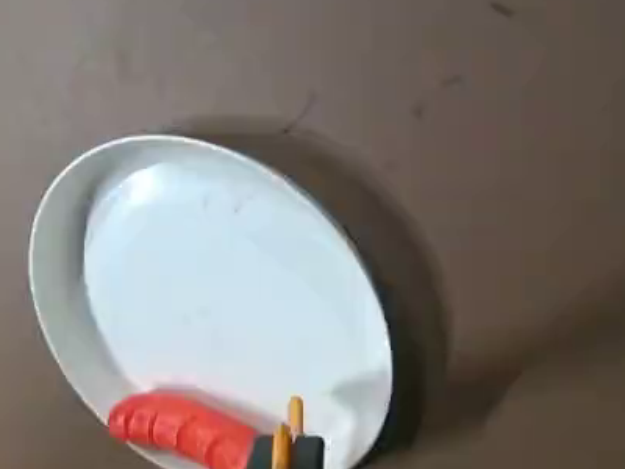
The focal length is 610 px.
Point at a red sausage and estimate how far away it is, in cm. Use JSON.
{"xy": [167, 421], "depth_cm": 29.0}
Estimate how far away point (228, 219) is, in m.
0.25
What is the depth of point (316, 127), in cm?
22.7
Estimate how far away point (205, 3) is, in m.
0.23
